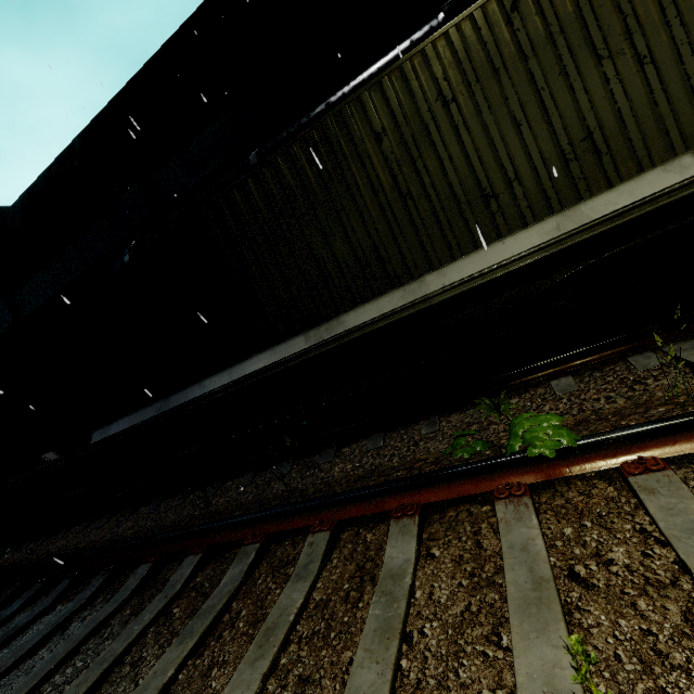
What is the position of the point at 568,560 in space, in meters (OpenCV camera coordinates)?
(1.17, 1.13, 1.83)

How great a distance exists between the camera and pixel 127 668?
249 centimetres

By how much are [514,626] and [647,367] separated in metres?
3.11

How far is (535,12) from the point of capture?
3.58m

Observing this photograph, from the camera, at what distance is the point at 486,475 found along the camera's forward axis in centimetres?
253

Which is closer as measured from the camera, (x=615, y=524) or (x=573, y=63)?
(x=615, y=524)

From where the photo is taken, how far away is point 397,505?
8.96ft

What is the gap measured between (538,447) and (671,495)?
639mm

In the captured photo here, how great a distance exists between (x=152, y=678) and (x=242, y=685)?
803mm

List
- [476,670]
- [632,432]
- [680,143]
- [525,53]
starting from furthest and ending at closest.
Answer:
[525,53]
[680,143]
[632,432]
[476,670]

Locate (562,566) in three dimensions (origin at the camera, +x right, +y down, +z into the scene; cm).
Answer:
(112, 115, 181)

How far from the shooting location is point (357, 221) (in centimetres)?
461

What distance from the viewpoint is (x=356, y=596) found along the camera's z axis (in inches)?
87.6

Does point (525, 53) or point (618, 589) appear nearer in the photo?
point (618, 589)

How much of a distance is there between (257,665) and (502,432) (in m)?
2.85

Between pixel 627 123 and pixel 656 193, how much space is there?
792mm

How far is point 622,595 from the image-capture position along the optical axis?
1559 mm

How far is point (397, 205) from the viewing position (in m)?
4.40

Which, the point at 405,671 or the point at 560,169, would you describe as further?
the point at 560,169

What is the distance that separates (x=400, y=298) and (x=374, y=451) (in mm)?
2005

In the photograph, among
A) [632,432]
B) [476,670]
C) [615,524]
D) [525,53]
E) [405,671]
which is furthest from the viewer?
[525,53]

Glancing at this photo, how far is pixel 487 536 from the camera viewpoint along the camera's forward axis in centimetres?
222

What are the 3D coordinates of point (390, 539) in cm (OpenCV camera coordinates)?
(31, 137, 247)
